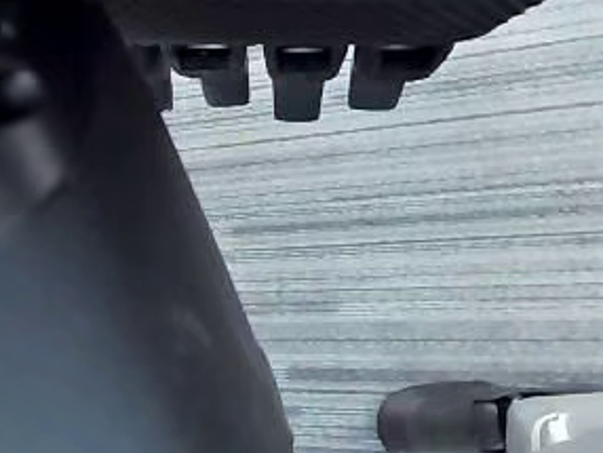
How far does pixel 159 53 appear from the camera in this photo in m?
0.108

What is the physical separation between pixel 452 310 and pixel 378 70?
502 mm

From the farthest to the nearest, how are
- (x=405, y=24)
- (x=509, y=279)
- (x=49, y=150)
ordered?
1. (x=509, y=279)
2. (x=405, y=24)
3. (x=49, y=150)

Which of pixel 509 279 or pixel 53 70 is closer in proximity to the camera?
pixel 53 70

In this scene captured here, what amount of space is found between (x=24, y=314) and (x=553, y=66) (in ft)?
2.034

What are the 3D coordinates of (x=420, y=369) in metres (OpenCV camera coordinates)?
(0.105, 0.127, 0.592)

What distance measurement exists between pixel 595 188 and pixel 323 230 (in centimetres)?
24.3

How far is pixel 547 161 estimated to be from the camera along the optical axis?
0.588m

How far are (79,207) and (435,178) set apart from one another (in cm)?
57.6

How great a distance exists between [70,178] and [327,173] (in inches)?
23.27

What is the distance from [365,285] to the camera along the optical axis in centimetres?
61.6

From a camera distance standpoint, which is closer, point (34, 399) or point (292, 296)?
point (34, 399)

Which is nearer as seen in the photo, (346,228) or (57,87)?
(57,87)

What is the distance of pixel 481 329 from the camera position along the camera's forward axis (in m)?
0.583

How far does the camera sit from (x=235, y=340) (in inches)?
3.21

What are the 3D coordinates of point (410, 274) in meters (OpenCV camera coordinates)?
(0.100, 0.044, 0.606)

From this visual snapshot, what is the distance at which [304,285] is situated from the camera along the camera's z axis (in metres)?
0.633

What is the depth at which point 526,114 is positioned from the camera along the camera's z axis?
1.966ft

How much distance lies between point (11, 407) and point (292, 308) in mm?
577

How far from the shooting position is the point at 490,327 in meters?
0.581

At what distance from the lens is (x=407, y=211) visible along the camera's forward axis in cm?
61.5

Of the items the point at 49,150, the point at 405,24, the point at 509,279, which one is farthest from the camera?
the point at 509,279

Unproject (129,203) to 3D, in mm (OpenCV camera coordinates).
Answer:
(-17, -2, 63)
